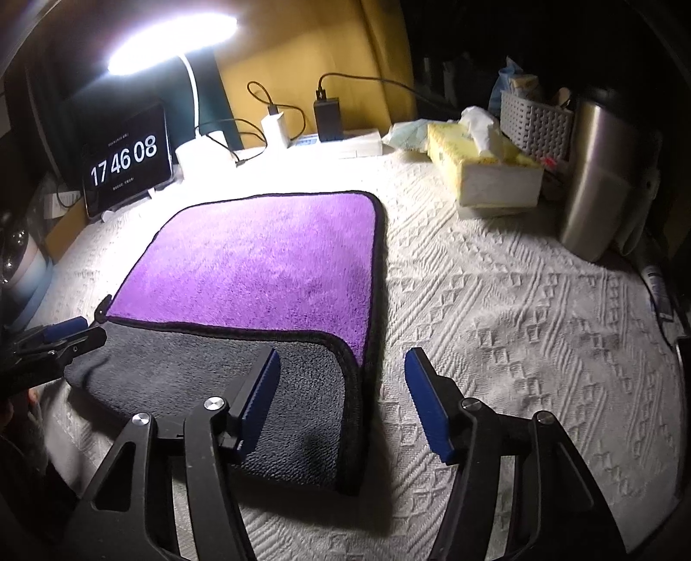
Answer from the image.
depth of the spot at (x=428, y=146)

~12 inches

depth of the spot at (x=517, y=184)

~8 inches

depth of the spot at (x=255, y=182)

~14 inches

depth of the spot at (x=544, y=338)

~6 inches

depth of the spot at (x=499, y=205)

~9 inches

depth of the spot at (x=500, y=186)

~8 inches

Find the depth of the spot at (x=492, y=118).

~8 inches

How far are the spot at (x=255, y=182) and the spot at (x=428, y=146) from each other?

~10 inches

